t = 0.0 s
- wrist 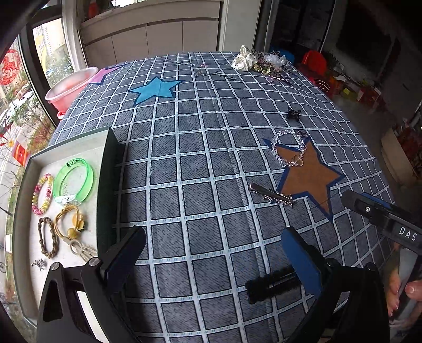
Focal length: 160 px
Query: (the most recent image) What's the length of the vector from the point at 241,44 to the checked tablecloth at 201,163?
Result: The distance is about 134.9 cm.
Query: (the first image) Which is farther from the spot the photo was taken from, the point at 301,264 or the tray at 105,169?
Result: It's the tray at 105,169.
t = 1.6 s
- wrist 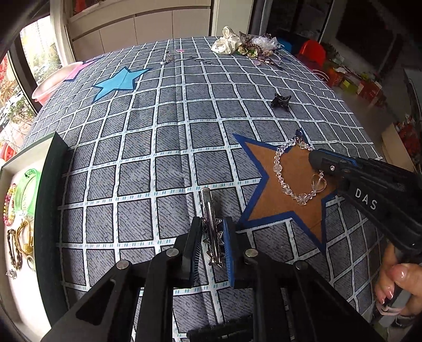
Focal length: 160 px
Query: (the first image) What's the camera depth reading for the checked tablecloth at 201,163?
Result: Roughly 20.7 cm.
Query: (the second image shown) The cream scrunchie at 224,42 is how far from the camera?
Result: The cream scrunchie at 224,42 sits about 28.8 cm away.
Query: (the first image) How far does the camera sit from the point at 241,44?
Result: That's 96.7 cm.
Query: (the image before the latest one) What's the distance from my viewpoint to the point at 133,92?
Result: About 29.5 cm from the camera.
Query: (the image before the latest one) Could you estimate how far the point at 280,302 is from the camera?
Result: Approximately 12.9 cm.
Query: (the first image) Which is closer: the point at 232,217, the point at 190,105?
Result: The nearer one is the point at 232,217.
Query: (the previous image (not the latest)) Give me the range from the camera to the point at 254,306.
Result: 12.7 cm or so.
